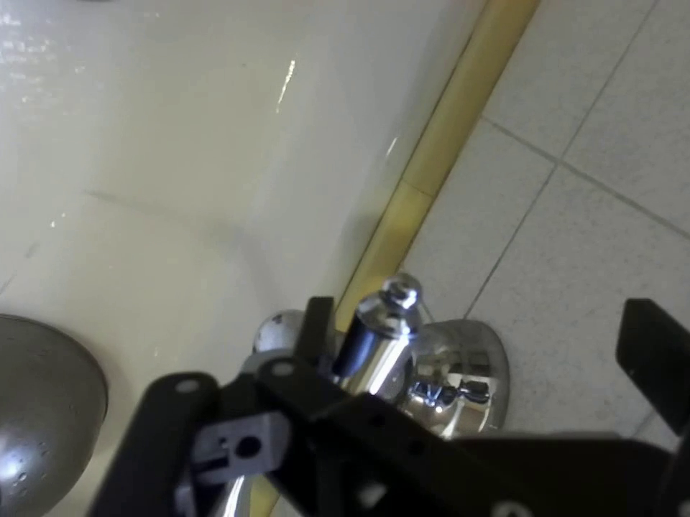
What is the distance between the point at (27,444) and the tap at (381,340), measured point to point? 42.6cm
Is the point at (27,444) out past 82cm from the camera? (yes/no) No
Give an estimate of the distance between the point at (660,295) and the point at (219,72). 38.2cm
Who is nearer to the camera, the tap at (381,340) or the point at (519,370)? The tap at (381,340)
